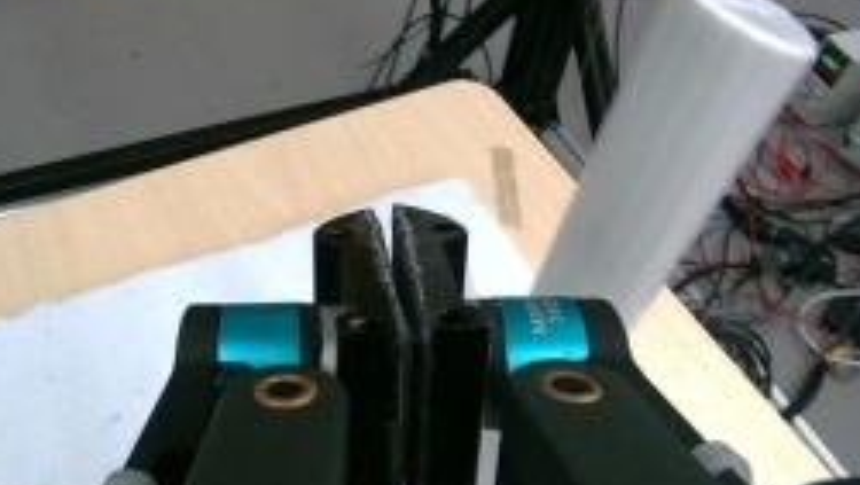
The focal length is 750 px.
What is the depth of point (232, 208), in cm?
43.5
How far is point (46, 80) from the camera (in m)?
1.442
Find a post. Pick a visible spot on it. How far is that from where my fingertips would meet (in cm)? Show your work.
Where the fingertips would meet: at (382, 359), depth ≈ 11.2 cm
Post: at (679, 125), depth ≈ 9.7 cm
Forward = object depth − fingertip depth = 9.7 − 11.2 = -1.5 cm
Right of the fingertips ≈ 3.8 cm
Down from the fingertips ≈ -3.1 cm
Distance = √(forward² + right² + down²) = √((-1.5)² + 3.8² + (-3.1)²) = 5.1 cm
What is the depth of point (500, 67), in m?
1.593
